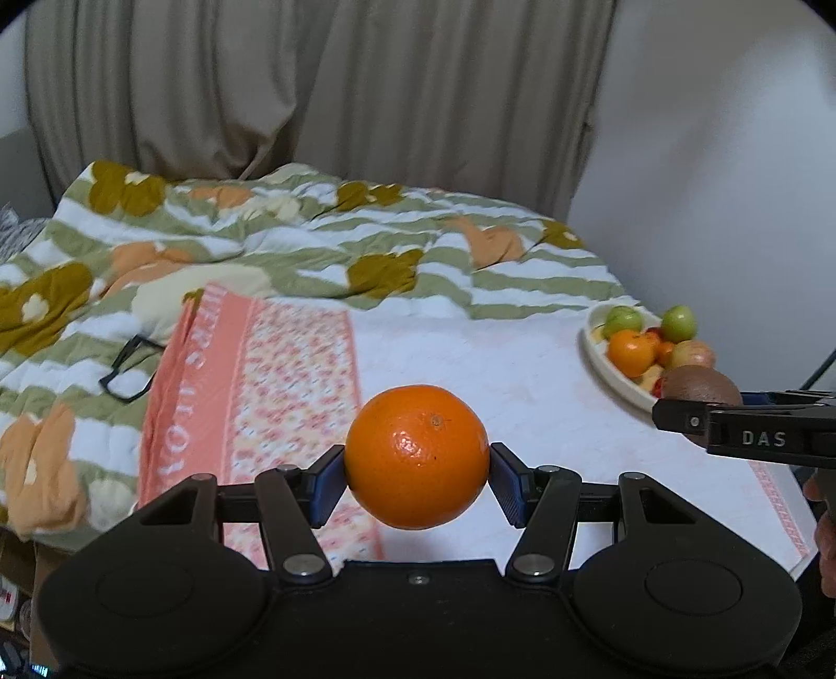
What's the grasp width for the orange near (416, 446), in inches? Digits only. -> 2.0
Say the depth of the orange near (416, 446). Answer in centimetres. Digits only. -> 12.4
